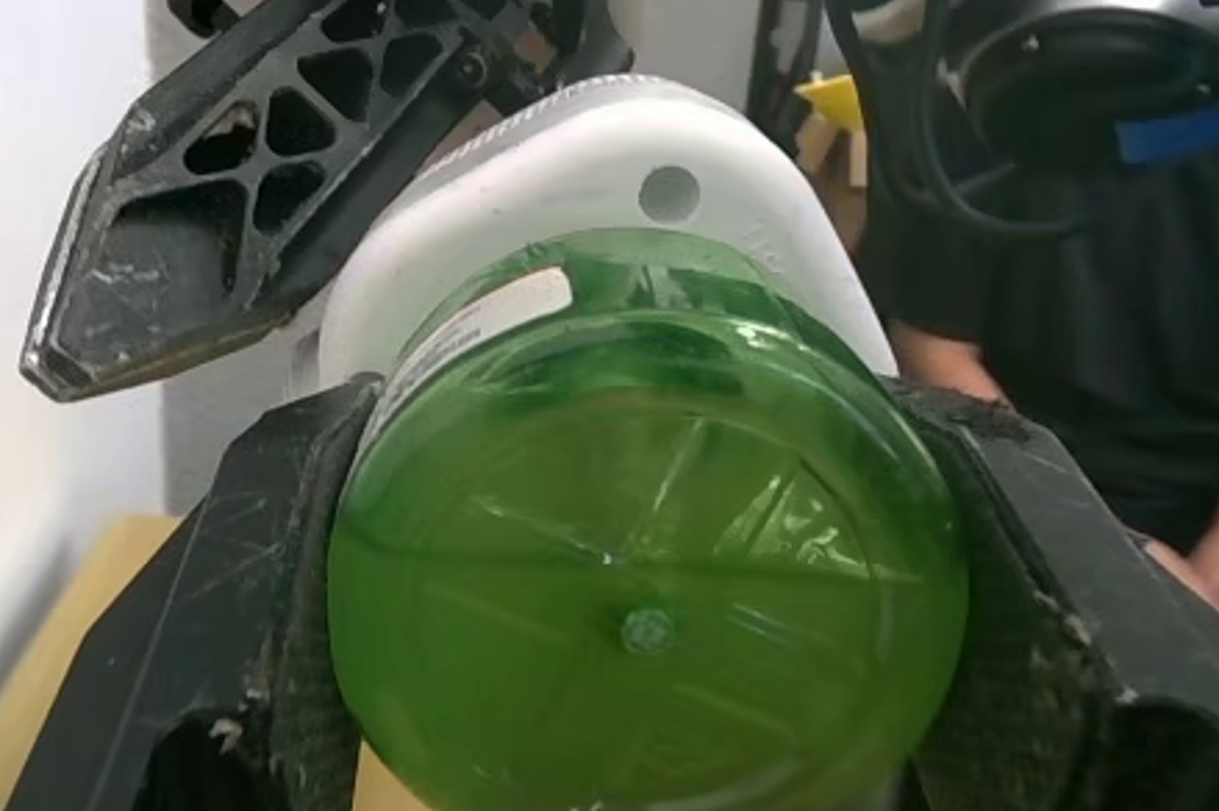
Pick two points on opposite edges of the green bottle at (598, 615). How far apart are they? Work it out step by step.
True size: about 4.2 cm
Edges: (430, 805), (839, 344)
Size in pixels = sqrt((839 - 430)^2 + (805 - 344)^2) = 616 px
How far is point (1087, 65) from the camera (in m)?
0.263
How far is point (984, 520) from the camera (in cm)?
7.0
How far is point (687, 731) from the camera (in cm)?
7.1
